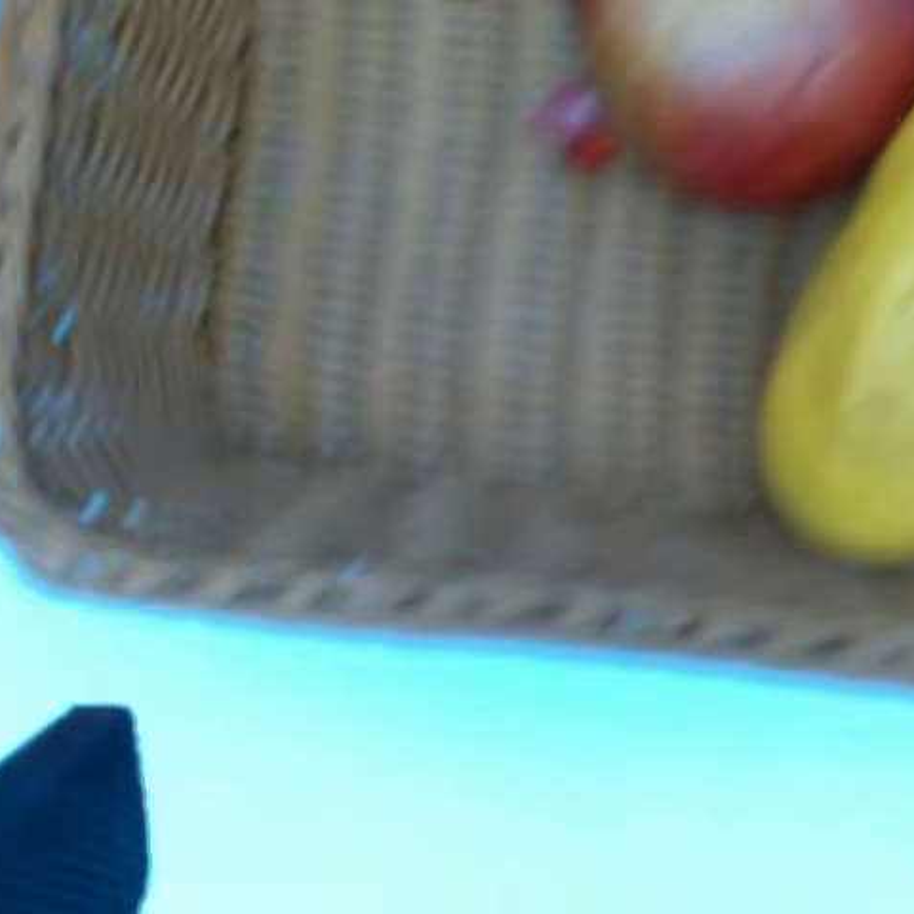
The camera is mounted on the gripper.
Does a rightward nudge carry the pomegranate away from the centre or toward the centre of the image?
away from the centre
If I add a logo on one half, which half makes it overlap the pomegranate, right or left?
right
